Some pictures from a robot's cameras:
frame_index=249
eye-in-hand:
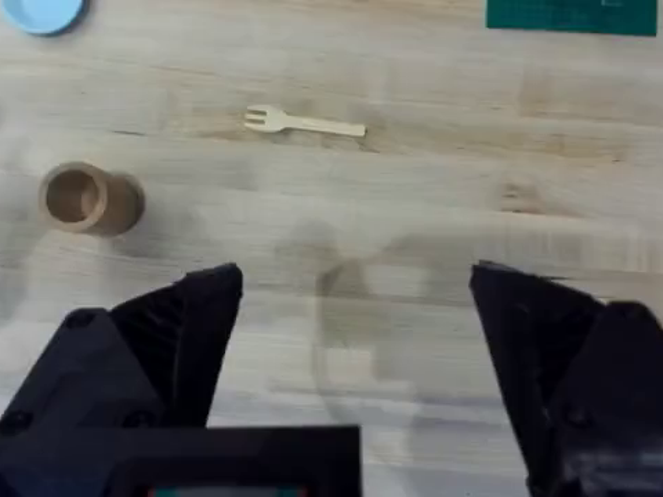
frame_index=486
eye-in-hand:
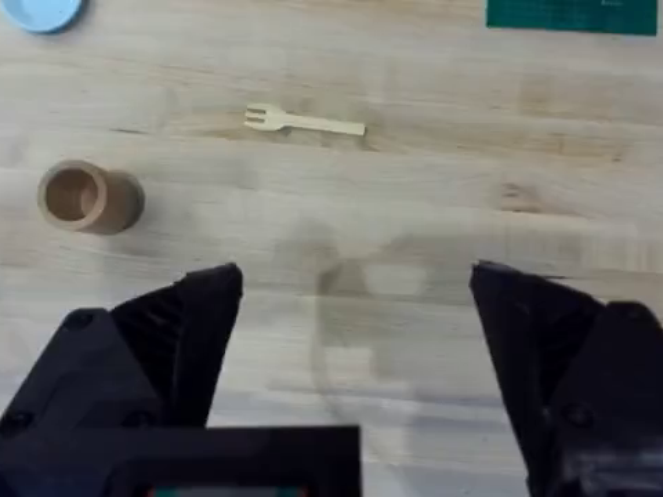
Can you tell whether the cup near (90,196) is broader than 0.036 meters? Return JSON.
{"result": true}
